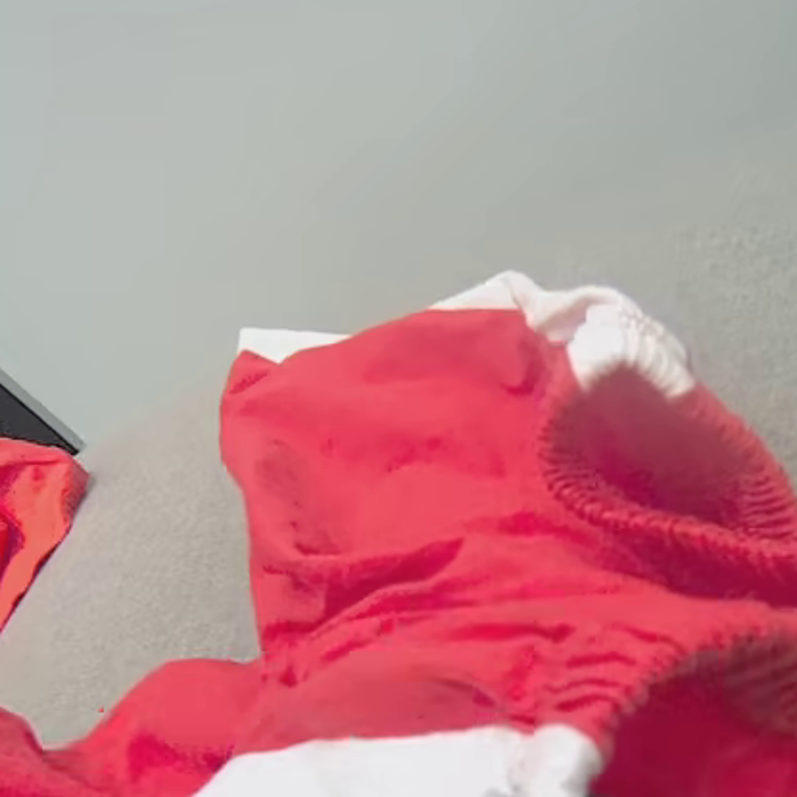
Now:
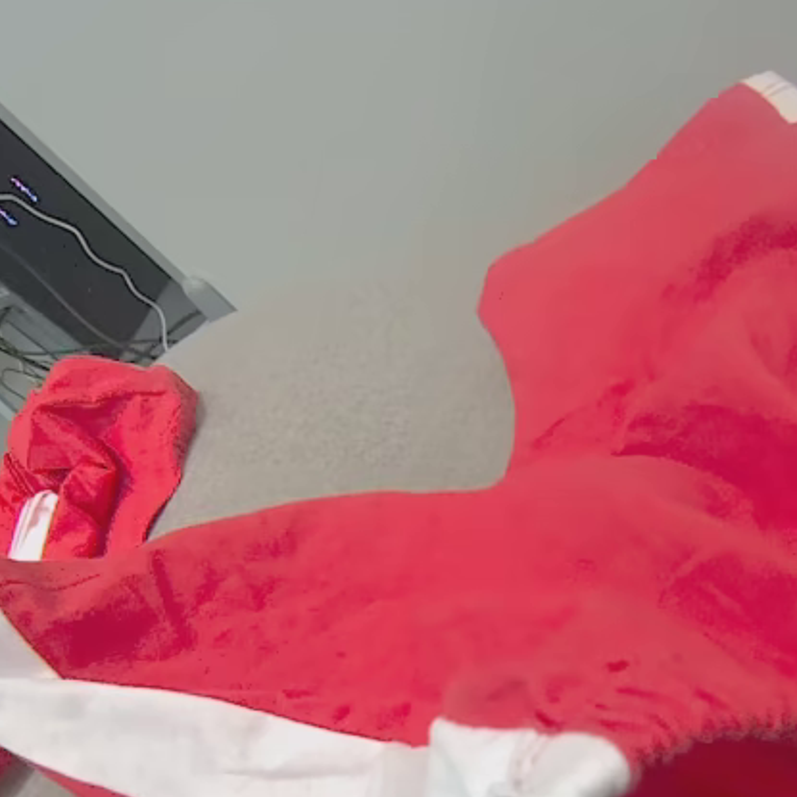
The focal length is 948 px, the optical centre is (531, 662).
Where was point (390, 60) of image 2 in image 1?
[267, 227]
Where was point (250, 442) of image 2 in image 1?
[134, 487]
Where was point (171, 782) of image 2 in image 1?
moved
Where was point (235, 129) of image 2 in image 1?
[131, 301]
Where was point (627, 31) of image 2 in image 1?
[464, 186]
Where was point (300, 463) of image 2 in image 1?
[178, 485]
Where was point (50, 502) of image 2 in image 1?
out of view
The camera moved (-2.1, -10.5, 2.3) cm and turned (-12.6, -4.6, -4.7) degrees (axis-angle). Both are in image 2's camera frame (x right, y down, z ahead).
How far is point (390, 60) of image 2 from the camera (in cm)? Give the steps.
Same point in image 1: (267, 227)
Lens distortion: too large to triangulate
Estimated depth ≈ 67.3 cm
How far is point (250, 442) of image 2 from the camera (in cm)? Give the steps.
Same point in image 1: (134, 487)
Lens distortion: small
With the camera's turn undone = (134, 487) rotated by (12.6, 4.6, 4.7) degrees = (221, 236)
Parallax in y = 236 - 442 = -206 px
Pixels from centre = 236 - 662 = -426 px
Depth = (focal length × move down - pixels from centre × move ahead) / parallax = (948 × (-10.5) - (-426) × 2.3) / (-206) = (-9954 - (-979.8)) / (-206) = -8974.2 / (-206) = 43.6 cm
